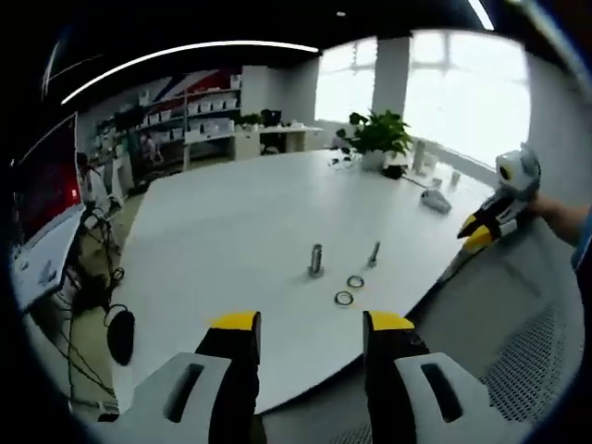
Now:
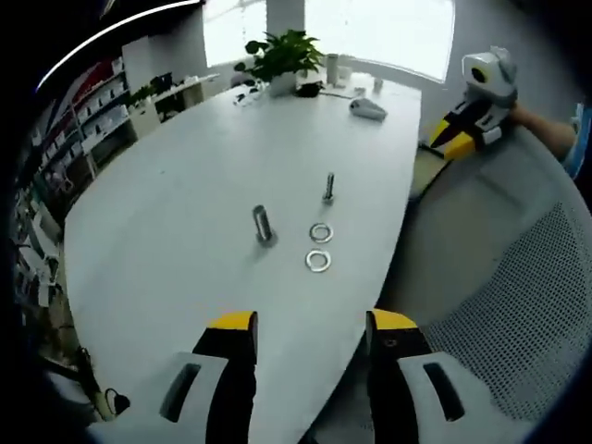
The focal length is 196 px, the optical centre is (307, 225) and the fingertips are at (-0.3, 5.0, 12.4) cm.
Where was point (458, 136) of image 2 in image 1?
[478, 229]
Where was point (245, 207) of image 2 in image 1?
[308, 246]
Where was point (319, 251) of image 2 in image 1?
[349, 294]
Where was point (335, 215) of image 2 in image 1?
[373, 274]
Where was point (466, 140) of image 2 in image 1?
[484, 232]
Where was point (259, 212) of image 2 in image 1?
[317, 249]
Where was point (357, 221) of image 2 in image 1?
[388, 284]
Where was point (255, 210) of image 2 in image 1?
[315, 246]
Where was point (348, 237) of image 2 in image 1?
[376, 292]
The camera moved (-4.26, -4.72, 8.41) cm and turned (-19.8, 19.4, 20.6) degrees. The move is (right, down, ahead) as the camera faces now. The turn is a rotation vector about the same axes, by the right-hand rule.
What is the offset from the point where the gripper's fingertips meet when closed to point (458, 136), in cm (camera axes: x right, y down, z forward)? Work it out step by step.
Same point in image 1: (478, 229)
Lens distortion: large, but it mostly cancels out here
Corrected for the turn = (478, 229) rotated by (19.8, -19.4, -20.6) degrees = (376, 121)
Parallax in x = 376 - 458 = -82 px
Pixels from centre = 376 - 307 = 69 px
Depth = (focal length · move right - pixels from centre · move ahead) / parallax = (196 · (-4.26) - 69 · 8.41) / (-82) = (-834.96 - 580.29) / (-82) = -1415.25 / (-82) = 17.3 cm
Right of the camera ≈ 18.9 cm
Down from the camera ≈ -11.2 cm
From the fingertips = (right, down, depth) - fingertips = (18.9, -11.2, 17.3) - (-0.3, 5.0, 12.4) = (19.2, -16.2, 4.9) cm
Between the fingers? no
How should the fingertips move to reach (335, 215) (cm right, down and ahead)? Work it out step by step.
Same point in image 1: (373, 274)
Lens distortion: too large to triangulate
Estimated depth ≈ 32.6 cm
Right of the camera = (x - centre x) · depth / focal length = (335 - 307) · 32.6 / 196 = 4.7 cm
Down from the camera = (y - centre y) · depth / focal length = (215 - 225) · 32.6 / 196 = -1.7 cm
From the fingertips = (right, down, depth) - fingertips = (4.7, -1.7, 32.6) - (-0.3, 5.0, 12.4) = (5.0, -6.7, 20.2) cm
Between the fingers? no
